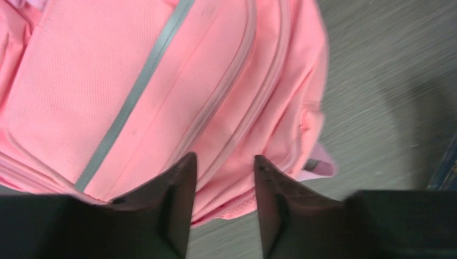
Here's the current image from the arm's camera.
Question: What is the forward (approach-axis) distance from the jaw tips to the dark blue book near (x=443, y=182)?
Answer: The gripper's remaining advance to be level with the dark blue book near (x=443, y=182) is 2.7 cm.

Question: What is the forward (approach-axis) distance from the jaw tips to the bag near (x=157, y=79)?
Answer: The gripper's remaining advance to be level with the bag near (x=157, y=79) is 5.0 cm.

Question: Compute the lateral displacement of the dark blue book near (x=443, y=182) from the center of the fingertips.
Answer: The lateral shift required before the jaws line up with the dark blue book near (x=443, y=182) is 21.8 cm to the right.

Question: Should the hand be moved left or right to match up with the bag near (x=157, y=79)?
Answer: Relative to the end effector, the bag near (x=157, y=79) falls on the left.

